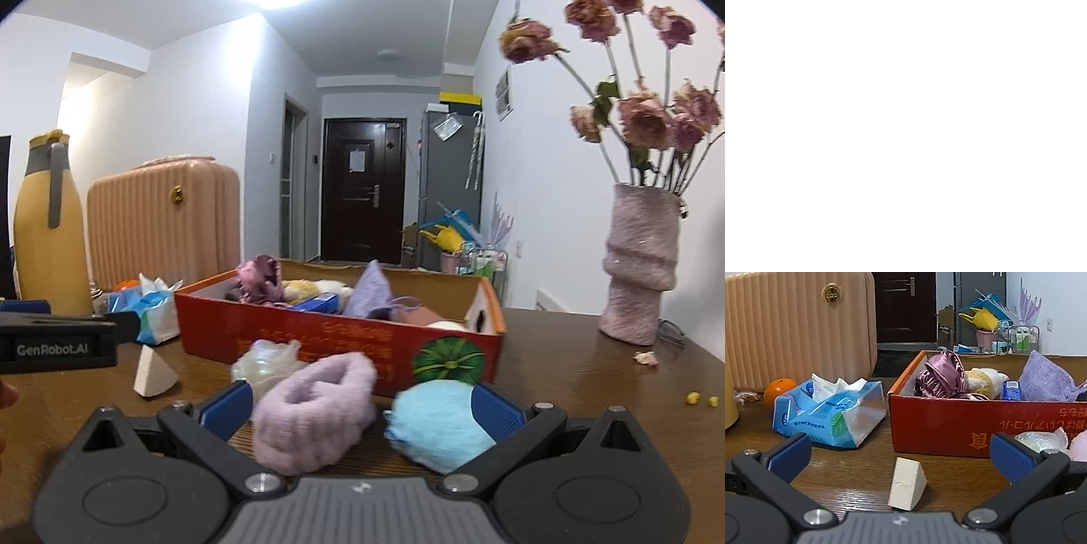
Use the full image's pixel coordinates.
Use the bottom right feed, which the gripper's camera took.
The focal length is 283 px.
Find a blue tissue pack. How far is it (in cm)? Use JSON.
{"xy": [832, 412], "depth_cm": 32.5}
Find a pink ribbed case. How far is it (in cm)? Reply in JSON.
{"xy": [798, 318], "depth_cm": 43.1}
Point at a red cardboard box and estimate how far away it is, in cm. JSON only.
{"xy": [941, 427], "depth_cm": 28.7}
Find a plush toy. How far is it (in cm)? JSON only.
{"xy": [984, 378], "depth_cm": 38.8}
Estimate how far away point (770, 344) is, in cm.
44.7
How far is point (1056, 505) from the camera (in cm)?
5.7
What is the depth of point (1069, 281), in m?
1.344
